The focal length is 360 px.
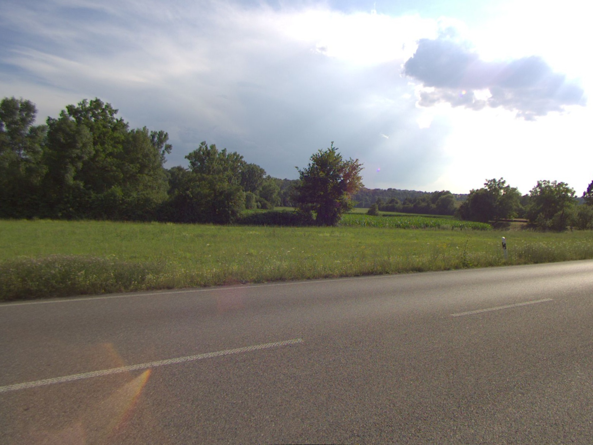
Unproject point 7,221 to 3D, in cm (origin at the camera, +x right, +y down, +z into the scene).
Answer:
(-334, -1, 439)

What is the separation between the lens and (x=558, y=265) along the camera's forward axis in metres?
13.0

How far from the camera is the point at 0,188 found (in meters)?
4.38

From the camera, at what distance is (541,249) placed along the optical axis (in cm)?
1585

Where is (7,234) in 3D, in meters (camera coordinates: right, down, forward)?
(-3.34, 0.13, 4.39)

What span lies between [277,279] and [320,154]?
1461 inches

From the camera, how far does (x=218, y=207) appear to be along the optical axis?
1562 inches

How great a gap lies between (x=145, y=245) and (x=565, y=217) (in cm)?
6623

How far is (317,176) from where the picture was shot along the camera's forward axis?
40816mm

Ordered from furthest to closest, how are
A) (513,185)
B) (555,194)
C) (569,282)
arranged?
1. (513,185)
2. (555,194)
3. (569,282)

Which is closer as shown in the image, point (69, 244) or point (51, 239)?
point (69, 244)

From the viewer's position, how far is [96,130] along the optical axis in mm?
49905

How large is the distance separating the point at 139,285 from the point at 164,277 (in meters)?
0.51

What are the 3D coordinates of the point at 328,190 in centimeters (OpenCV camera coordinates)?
(379, -367, 4297)

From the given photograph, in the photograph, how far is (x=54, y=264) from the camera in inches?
282

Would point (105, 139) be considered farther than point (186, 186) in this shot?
Yes

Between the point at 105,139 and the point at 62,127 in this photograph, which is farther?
the point at 105,139

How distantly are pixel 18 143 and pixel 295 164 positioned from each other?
29.6 m

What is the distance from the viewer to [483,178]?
7689 centimetres

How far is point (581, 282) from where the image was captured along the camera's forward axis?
913 centimetres

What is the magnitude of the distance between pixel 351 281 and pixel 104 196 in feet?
113

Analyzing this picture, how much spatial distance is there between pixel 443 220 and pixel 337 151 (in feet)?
63.9

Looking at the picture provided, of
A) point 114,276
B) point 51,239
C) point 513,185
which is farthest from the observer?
point 513,185
